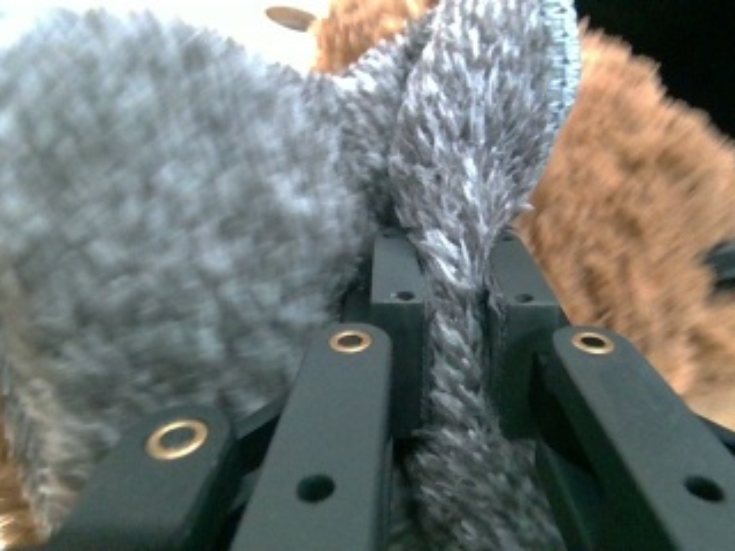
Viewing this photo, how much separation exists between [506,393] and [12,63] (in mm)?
95

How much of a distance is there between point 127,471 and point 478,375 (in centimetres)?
5.8

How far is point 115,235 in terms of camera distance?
89 mm

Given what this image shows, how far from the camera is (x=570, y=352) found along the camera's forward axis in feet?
0.230

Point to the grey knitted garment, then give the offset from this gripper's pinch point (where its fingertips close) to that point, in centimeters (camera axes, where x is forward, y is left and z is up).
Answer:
[465, 230], offset (-0.5, -0.6, 0.5)

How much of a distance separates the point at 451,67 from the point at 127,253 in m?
0.069

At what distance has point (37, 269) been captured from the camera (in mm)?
87

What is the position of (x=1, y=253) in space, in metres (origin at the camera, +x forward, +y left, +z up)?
(0.085, 0.059, 0.004)

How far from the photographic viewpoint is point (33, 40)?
8.2 cm

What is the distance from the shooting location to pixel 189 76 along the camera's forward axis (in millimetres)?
91

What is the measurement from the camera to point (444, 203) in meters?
0.101

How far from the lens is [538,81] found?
0.340 ft

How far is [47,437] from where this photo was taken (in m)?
0.094

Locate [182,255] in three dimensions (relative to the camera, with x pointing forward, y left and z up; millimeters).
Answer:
(93, 33, 4)

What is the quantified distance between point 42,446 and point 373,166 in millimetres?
84
